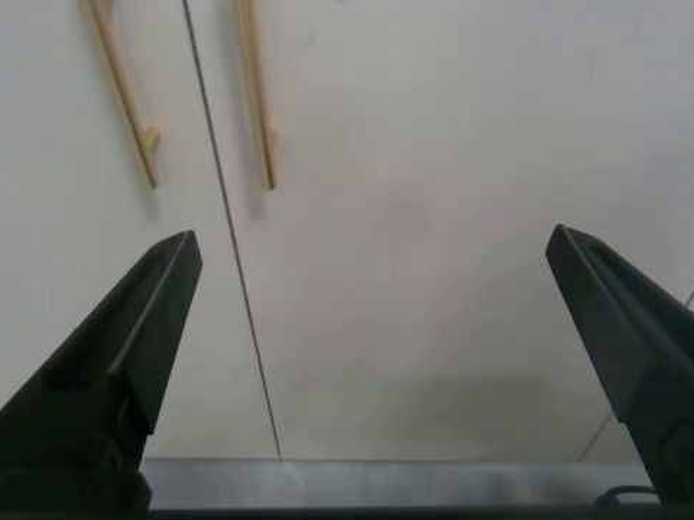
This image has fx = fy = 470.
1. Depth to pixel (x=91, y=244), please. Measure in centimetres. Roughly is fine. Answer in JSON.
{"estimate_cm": 34}
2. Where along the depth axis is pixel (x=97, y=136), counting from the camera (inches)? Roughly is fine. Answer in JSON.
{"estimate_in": 11}
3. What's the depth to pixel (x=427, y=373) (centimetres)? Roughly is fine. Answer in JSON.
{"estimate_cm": 46}
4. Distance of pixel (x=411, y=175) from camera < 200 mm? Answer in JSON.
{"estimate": false}
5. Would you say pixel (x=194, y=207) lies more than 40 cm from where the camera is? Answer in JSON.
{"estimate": false}
